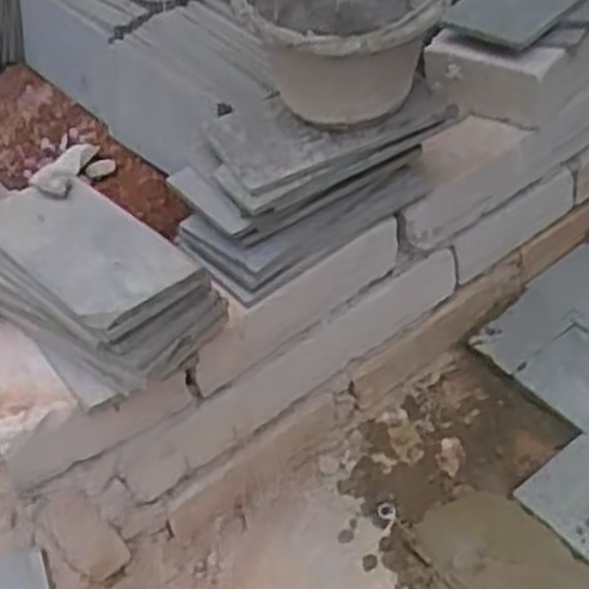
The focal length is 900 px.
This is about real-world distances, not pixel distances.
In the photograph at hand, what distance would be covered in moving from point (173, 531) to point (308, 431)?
251mm

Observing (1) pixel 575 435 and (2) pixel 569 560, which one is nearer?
(2) pixel 569 560

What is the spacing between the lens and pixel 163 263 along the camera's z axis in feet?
3.442

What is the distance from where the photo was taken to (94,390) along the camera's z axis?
1.054 meters

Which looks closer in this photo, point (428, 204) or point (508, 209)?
point (428, 204)

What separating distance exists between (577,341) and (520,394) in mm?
125

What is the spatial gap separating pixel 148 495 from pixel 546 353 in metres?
0.666

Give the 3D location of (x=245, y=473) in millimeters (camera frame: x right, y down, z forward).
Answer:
(-73, 266, 1334)

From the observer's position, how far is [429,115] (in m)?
1.159

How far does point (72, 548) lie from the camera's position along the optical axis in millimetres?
1216

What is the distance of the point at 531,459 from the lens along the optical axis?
4.455ft

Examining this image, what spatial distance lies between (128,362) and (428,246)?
505mm

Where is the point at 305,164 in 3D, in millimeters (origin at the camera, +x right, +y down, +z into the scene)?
(13, -159, 1110)

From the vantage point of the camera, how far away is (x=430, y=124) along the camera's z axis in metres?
1.170

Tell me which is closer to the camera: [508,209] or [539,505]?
[539,505]

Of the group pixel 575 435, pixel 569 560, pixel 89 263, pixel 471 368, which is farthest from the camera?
pixel 471 368

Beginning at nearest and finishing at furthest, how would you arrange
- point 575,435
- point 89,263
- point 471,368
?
point 89,263, point 575,435, point 471,368

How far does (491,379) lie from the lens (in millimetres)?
1465

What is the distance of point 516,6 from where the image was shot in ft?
4.538

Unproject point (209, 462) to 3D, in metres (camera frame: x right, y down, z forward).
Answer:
(-0.120, 0.239, 1.277)

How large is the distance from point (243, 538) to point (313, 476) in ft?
0.477

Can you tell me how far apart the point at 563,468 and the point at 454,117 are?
0.532m

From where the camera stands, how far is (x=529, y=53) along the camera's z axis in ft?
4.222
